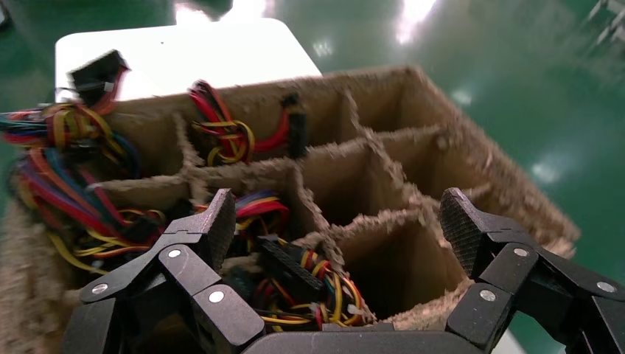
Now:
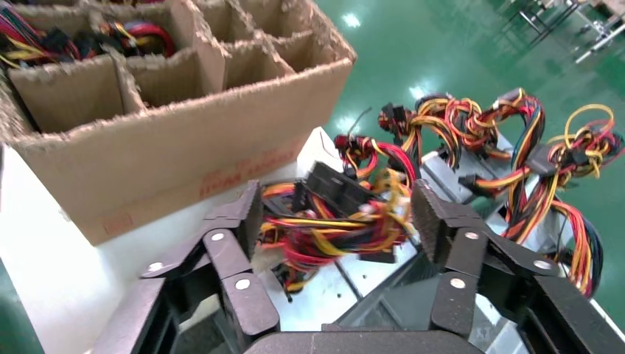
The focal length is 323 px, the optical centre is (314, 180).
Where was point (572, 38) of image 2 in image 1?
out of view
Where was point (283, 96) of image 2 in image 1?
hidden
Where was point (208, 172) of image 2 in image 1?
out of view
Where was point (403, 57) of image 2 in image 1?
[539, 143]
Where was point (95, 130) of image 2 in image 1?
out of view
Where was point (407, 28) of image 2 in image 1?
[541, 110]
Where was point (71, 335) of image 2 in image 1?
out of view
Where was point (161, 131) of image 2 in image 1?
out of view
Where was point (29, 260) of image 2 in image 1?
out of view
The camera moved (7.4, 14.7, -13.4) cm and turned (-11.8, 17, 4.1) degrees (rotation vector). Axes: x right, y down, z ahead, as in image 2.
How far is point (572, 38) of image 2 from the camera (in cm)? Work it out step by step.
Match in image 1: out of view, so can't triangulate
Depth ≈ 295.9 cm
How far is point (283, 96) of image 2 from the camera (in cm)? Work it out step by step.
Match in image 1: hidden, so can't triangulate
Depth ≈ 40.1 cm
